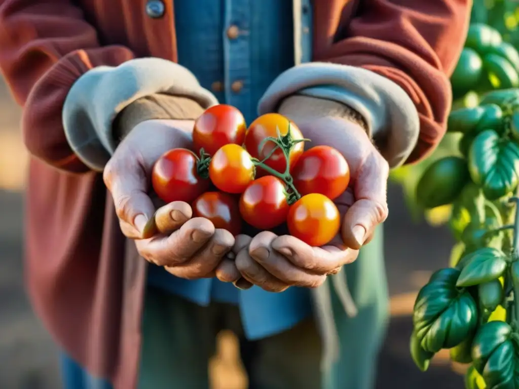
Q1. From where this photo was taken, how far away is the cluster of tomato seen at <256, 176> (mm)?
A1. 791 mm

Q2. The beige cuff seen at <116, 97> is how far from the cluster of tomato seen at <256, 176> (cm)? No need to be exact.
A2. 13 cm

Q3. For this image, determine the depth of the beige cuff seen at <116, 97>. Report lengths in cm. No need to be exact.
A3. 78 cm

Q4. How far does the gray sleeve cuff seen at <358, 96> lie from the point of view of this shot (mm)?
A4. 799 mm

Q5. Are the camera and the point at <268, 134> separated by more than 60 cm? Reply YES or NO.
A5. YES

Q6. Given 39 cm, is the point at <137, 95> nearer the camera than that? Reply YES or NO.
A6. NO

